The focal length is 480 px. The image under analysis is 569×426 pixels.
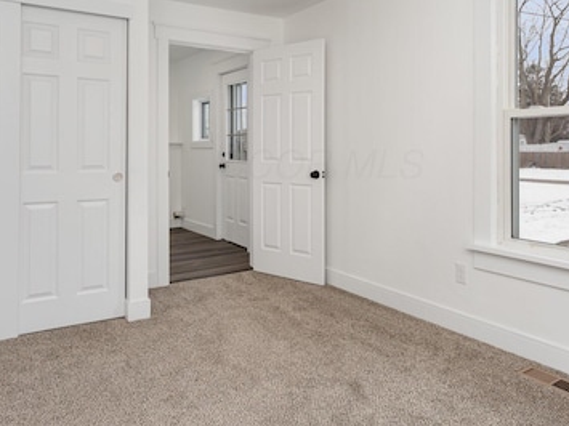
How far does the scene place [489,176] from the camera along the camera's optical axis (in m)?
2.82

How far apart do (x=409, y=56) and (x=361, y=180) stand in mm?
1067

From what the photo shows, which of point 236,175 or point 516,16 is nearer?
point 516,16

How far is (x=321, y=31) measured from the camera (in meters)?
4.18

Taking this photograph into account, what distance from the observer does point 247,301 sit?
3.83 metres

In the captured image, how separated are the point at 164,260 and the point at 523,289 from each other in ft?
9.52

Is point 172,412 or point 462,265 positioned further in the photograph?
point 462,265

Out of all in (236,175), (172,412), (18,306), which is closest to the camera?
(172,412)

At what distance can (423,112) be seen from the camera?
10.6 ft

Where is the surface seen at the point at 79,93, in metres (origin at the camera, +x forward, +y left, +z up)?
(3.25, 1.36, 0.81)

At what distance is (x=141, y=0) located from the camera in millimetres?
3349

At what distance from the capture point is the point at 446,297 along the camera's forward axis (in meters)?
3.20

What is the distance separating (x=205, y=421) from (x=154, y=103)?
9.35 feet

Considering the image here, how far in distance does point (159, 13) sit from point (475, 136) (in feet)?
9.40

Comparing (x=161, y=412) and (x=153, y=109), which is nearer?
(x=161, y=412)

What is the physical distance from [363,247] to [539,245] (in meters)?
1.47

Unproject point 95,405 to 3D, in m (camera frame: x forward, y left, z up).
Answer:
(2.37, 0.85, -0.87)

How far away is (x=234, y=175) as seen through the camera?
19.5 ft

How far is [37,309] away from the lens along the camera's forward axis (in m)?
3.29

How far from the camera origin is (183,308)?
12.2 ft

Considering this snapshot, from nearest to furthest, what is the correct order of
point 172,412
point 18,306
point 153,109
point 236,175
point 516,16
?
point 172,412 → point 516,16 → point 18,306 → point 153,109 → point 236,175

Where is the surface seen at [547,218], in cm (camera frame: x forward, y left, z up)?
(268, -152, -3)

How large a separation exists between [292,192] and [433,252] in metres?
1.52
